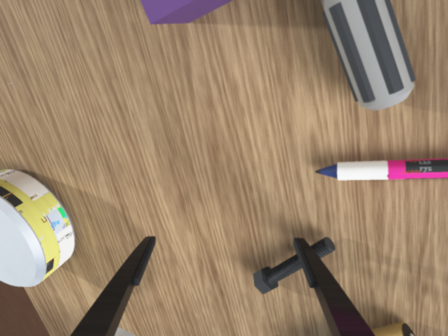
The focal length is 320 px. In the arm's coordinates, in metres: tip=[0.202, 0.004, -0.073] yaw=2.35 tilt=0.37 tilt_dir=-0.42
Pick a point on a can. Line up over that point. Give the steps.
Can: at (31, 230)
Going straight down, the gripper lands at: (235, 222)
Offset right in the picture ≈ -0.128 m
Offset up in the picture ≈ -0.018 m
Picture right, in the arm's axes = (cos(yaw), sin(yaw)) = (cos(2.35), sin(2.35)) = (-0.703, 0.711)
Picture up, in the arm's axes = (-sin(yaw), cos(yaw)) = (-0.711, -0.703)
Move = offset right × picture right + offset up × picture up = -0.128 × (-0.703, 0.711) + (-0.018) × (-0.711, -0.703) = (0.103, -0.078) m
Goal = tip + move = (0.202, 0.004) + (0.103, -0.078) = (0.305, -0.074) m
Distance to move = √(0.103² + (-0.078)²) = 0.129 m
Lined up already (within 0.02 m)? 0.129 ≥ 0.02, so no
